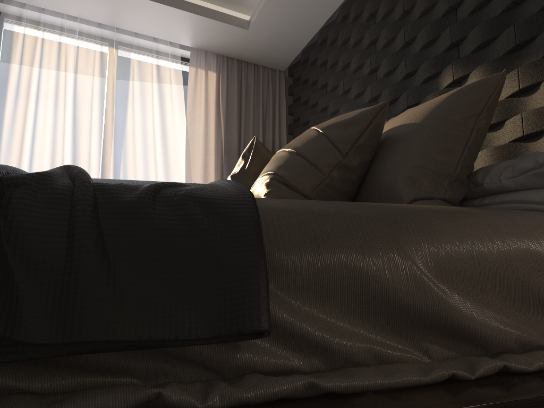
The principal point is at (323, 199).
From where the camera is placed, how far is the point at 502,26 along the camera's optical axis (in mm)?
2086

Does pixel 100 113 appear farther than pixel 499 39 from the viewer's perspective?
Yes

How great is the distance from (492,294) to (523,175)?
56 centimetres

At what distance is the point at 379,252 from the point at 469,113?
0.85m

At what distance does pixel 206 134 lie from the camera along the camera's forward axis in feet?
13.8

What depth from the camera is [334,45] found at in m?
3.76

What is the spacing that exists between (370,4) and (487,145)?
155 cm

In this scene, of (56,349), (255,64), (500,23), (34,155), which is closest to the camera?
(56,349)

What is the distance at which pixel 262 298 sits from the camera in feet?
2.16

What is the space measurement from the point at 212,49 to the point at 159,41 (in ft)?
1.53

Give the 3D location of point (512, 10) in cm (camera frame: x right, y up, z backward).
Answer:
(83, 83, -206)

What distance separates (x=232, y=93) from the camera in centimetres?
441

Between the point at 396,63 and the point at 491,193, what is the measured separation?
5.20 feet

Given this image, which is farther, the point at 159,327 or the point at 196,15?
the point at 196,15

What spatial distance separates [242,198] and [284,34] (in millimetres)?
3582

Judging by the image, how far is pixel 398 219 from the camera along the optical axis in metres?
0.90

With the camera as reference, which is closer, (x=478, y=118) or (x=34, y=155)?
(x=478, y=118)

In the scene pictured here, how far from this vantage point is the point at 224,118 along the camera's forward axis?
427cm

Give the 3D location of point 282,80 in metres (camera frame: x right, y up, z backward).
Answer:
(-0.41, 1.21, -4.76)

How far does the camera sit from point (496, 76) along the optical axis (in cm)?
151

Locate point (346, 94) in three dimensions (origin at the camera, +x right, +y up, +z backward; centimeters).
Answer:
(17, 79, -352)

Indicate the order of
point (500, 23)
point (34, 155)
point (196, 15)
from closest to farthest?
point (500, 23), point (34, 155), point (196, 15)

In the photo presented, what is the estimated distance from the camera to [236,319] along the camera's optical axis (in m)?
0.64
